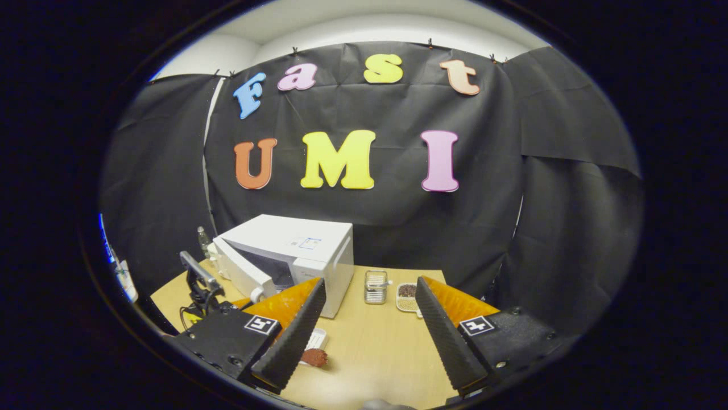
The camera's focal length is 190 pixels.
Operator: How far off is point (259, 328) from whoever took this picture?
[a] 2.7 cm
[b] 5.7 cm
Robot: [b]
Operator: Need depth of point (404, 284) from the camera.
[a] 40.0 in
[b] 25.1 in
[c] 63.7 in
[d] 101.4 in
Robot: [b]
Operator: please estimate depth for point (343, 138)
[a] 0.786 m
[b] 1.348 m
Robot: [a]
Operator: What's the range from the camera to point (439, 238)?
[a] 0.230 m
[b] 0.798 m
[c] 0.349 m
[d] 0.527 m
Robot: [b]
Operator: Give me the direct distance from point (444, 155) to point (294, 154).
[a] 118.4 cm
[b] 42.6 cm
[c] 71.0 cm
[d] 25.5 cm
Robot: [c]
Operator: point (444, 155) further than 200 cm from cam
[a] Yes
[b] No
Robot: [b]
